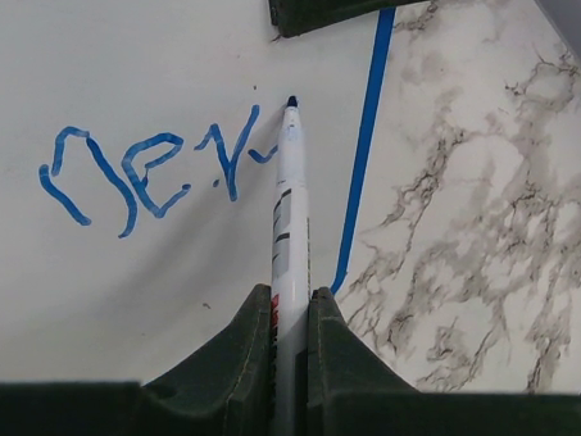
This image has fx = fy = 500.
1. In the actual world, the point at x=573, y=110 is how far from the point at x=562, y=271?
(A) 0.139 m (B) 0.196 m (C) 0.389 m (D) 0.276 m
(A) 0.139 m
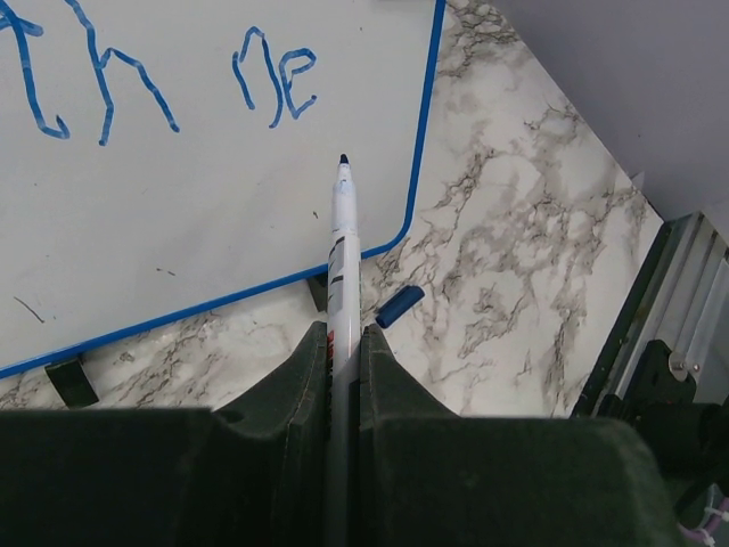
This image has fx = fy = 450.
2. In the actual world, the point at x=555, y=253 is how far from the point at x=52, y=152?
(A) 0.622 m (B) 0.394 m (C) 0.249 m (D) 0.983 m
(B) 0.394 m
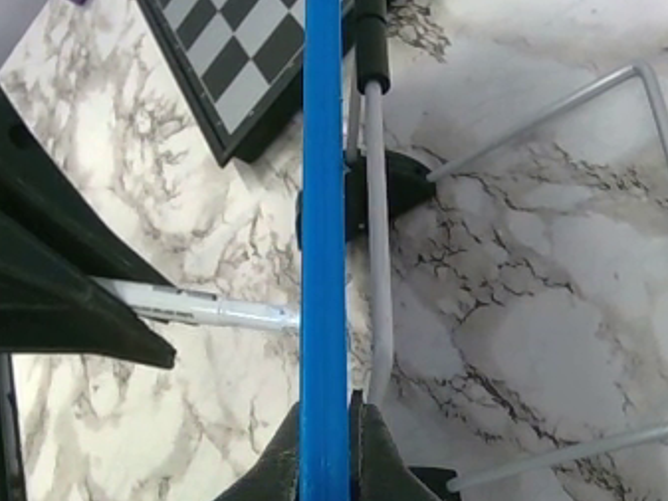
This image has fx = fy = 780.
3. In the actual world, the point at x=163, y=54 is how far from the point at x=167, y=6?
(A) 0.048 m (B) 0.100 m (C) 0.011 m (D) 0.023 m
(A) 0.048 m
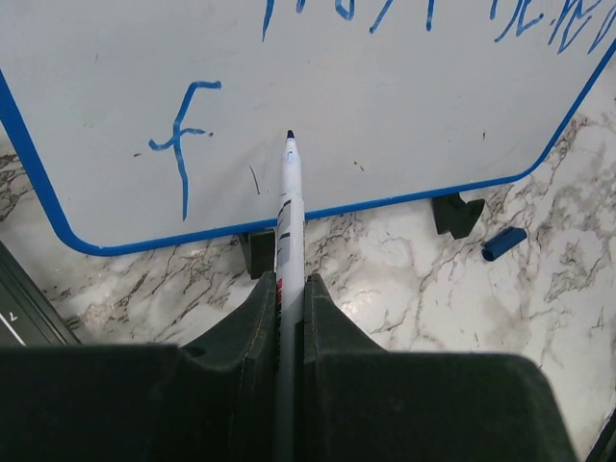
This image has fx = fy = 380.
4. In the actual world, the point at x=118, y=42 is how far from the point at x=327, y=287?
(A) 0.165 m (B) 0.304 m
(A) 0.165 m
